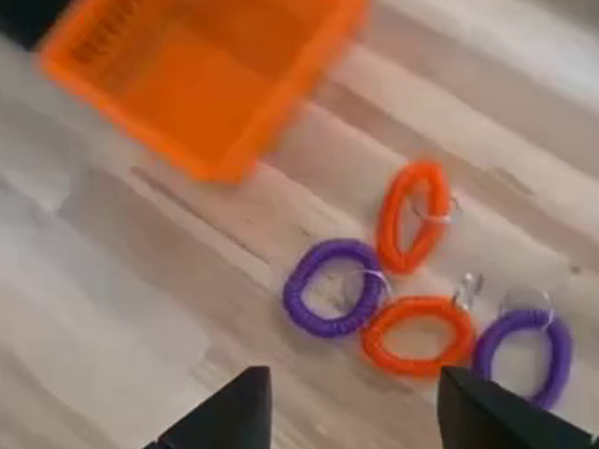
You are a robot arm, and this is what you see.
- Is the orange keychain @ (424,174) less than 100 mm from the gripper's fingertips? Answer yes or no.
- no
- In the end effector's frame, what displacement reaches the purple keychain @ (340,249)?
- right by 6 mm / down by 32 mm / forward by 200 mm
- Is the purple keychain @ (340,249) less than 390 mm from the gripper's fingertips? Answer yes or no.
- yes
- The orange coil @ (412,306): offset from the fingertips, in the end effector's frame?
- right by 42 mm / down by 58 mm / forward by 183 mm
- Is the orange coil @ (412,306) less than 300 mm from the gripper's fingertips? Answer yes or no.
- yes
